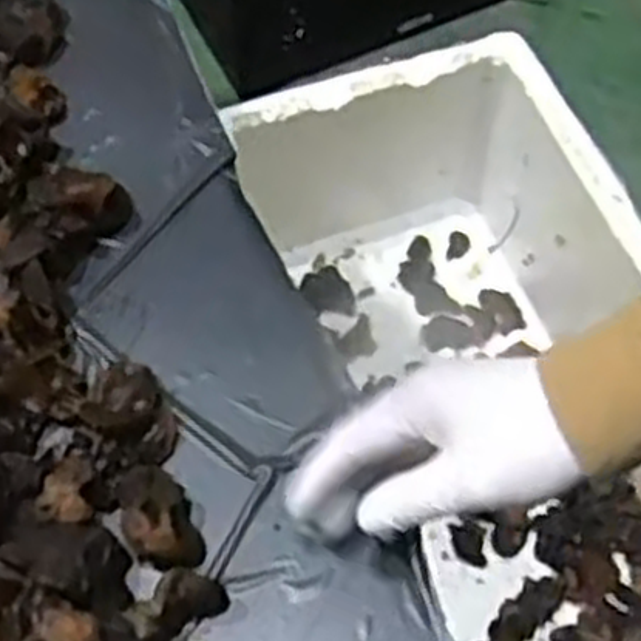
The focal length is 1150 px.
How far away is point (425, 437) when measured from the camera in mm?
476

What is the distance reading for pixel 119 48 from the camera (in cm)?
69.7

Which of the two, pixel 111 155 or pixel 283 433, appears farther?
pixel 111 155

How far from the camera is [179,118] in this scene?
2.190ft

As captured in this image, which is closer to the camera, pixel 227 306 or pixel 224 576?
pixel 224 576

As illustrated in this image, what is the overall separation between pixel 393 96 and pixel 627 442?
2.204 feet

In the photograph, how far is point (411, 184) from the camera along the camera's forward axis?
117.1 cm

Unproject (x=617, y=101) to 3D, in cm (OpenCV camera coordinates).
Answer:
(45.8, -33.9, 176.0)

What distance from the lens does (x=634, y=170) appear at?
68.45 inches

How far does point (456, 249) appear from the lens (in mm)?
1223

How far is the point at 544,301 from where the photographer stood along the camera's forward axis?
115.6 cm

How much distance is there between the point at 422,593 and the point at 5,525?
19.5cm

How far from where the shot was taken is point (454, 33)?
1.797 metres

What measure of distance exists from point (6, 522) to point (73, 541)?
0.045 metres

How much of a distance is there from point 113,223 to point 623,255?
0.474m

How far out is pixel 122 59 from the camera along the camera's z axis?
692mm

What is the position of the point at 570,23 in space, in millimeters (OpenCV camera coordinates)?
(405, -480, 1831)

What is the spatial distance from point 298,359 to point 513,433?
17.3cm

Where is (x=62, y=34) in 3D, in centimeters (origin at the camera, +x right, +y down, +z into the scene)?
(-15.8, -17.5, 69.0)

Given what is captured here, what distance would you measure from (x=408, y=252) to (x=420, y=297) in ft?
0.163

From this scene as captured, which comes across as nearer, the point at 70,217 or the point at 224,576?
the point at 224,576
